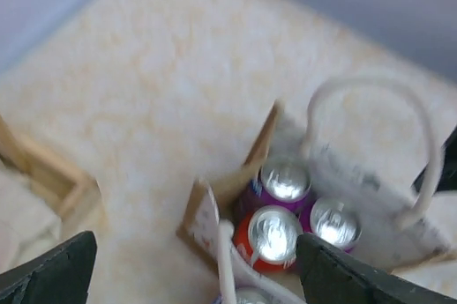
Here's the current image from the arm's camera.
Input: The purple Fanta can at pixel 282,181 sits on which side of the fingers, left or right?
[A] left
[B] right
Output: [B]
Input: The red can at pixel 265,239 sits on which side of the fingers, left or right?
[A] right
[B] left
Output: [A]
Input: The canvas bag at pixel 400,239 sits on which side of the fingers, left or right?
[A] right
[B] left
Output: [A]
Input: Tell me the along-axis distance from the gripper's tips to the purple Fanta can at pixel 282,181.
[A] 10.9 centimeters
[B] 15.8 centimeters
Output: [B]
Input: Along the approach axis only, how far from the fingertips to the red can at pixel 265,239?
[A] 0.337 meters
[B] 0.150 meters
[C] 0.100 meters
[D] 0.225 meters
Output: [C]
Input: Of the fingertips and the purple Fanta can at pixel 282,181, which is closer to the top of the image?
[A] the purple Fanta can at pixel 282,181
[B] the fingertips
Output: [A]
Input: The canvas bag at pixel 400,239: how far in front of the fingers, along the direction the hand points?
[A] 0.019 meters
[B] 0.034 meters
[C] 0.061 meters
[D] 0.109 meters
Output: [D]
